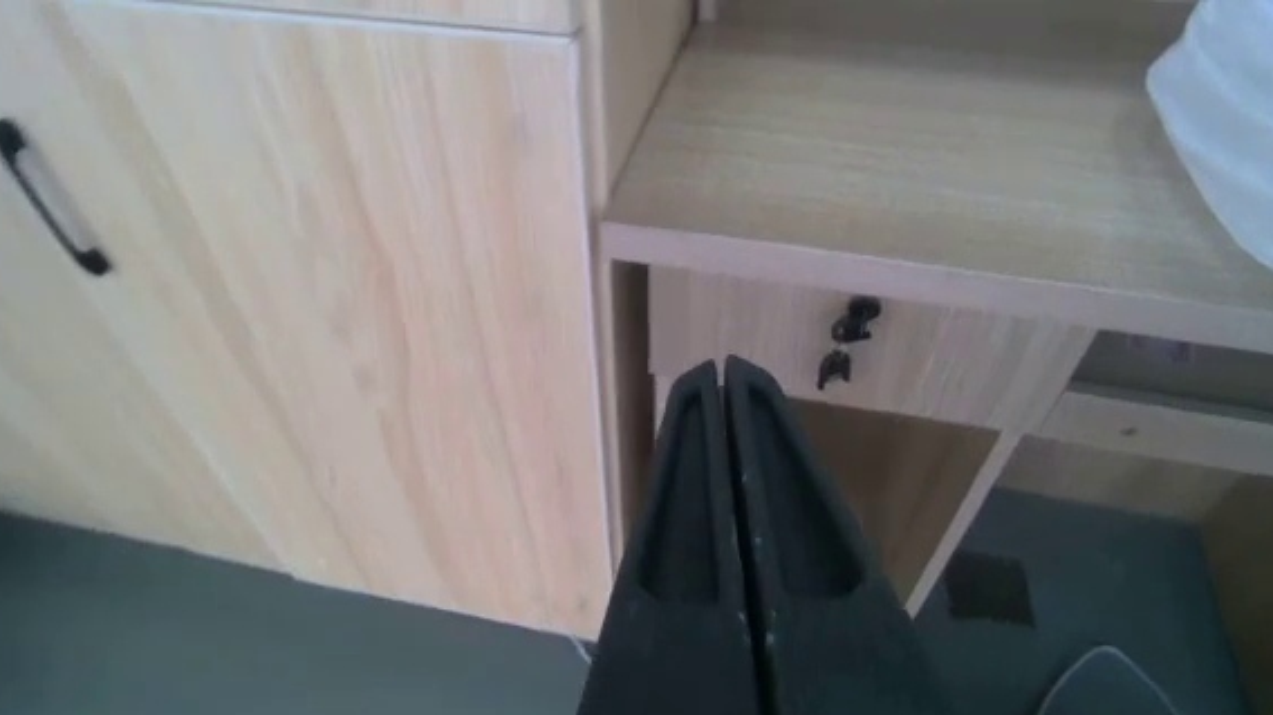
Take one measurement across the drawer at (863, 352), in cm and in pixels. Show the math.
True size ≈ 29.9 cm
Edge pixels: (651, 322), (1065, 381)
Apparent size = √((1065 - 651)² + (381 - 322)²) = 418 px
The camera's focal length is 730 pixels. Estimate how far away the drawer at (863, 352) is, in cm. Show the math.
Depth = focal length × true size / apparent size = 730 × 29.9 / 418 = 52.2 cm
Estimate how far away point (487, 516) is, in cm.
77.4
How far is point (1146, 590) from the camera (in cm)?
112.2
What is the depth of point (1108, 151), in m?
0.538
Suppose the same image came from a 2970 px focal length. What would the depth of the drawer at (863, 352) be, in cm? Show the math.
Depth = focal length × true size / apparent size = 2970 × 29.9 / 418 = 212.4 cm
